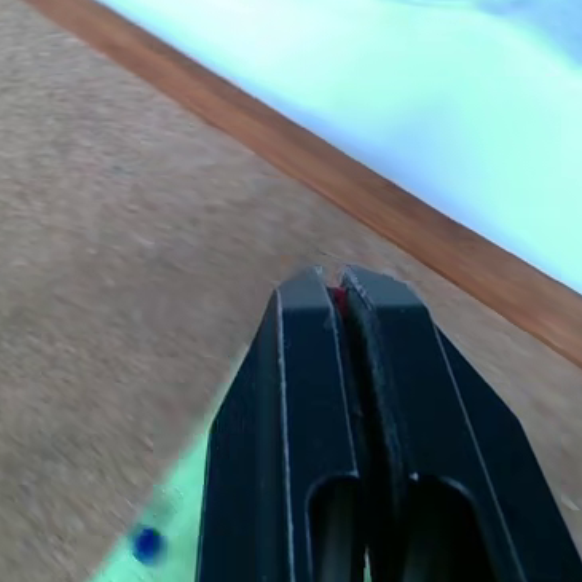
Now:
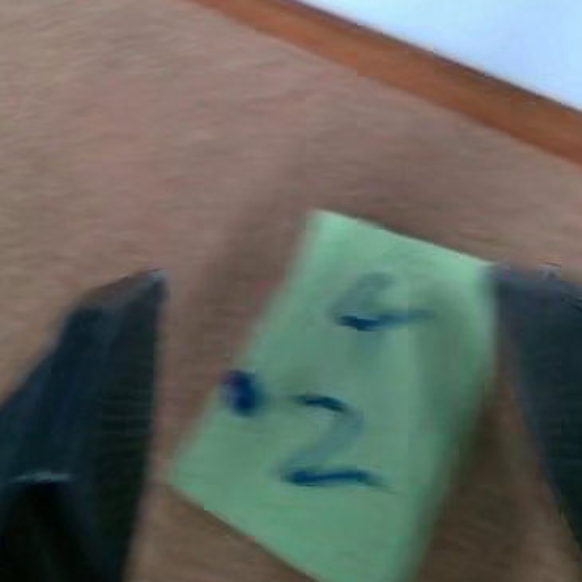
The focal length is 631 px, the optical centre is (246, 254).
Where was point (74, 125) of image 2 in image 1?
[12, 211]
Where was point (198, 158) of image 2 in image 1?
[134, 266]
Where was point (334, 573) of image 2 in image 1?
out of view
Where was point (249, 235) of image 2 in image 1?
[175, 359]
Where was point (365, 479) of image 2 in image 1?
out of view
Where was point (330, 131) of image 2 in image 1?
[270, 250]
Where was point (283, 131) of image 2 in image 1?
[222, 245]
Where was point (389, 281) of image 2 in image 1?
hidden
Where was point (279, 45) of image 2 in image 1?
[231, 146]
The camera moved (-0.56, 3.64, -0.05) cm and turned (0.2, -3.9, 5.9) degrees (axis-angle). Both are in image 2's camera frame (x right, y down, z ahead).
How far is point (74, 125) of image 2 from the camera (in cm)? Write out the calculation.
In image 1: (12, 211)
Lens distortion: small
Corrected for the turn = (12, 211) rotated by (-0.2, 3.9, -5.9) degrees = (57, 236)
Disparity in y = 236 − 125 = 111 px
Pixels from centre = 236 − 254 = -18 px
Depth = (focal length × move down − pixels from centre × move ahead) ÷ disparity = (631 × 3.64 − (-18) × (-0.05)) ÷ 111 = (2296.84 − 0.9) ÷ 111 = 2295.94 ÷ 111 = 20.7 cm
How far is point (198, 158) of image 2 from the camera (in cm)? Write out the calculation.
In image 1: (134, 266)
Lens distortion: small
Corrected for the turn = (134, 266) rotated by (-0.2, 3.9, -5.9) degrees = (180, 277)
Disparity in y = 277 − 158 = 119 px
Pixels from centre = 277 − 254 = 23 px
Depth = (focal length × move down − pixels from centre × move ahead) ÷ disparity = (631 × 3.64 − 23 × (-0.05)) ÷ 119 = (2296.84 − (-1.15)) ÷ 119 = 2297.99 ÷ 119 = 19.3 cm
